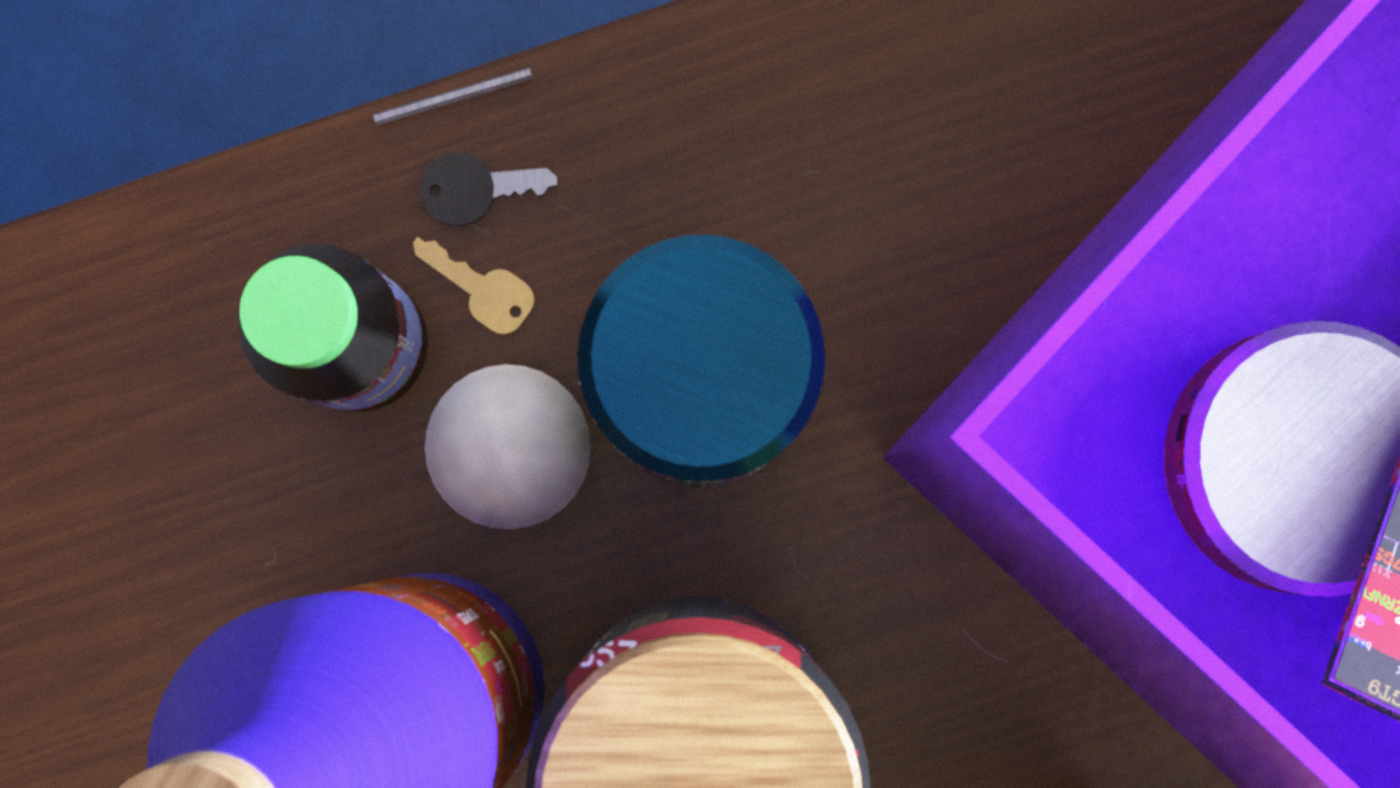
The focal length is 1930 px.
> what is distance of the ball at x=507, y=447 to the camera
57.9 centimeters.
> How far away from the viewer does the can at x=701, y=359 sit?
51.0 centimeters.
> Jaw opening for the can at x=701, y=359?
6.5 centimeters.
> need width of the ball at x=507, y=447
5.0 centimeters.
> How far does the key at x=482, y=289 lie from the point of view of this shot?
63.0 centimeters.
